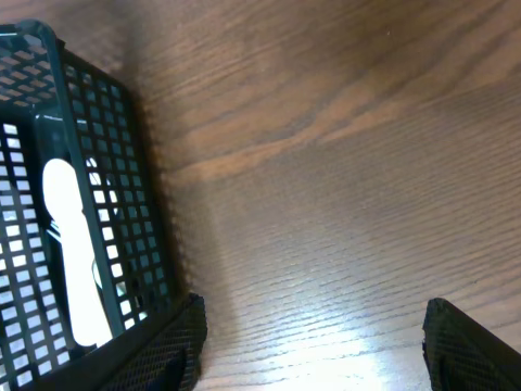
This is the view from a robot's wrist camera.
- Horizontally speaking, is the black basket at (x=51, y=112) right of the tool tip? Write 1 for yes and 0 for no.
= 0
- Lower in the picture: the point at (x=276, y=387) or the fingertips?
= the point at (x=276, y=387)
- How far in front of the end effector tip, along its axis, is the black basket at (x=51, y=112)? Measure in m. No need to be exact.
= 0.23
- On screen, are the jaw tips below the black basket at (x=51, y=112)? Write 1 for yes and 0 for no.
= 1
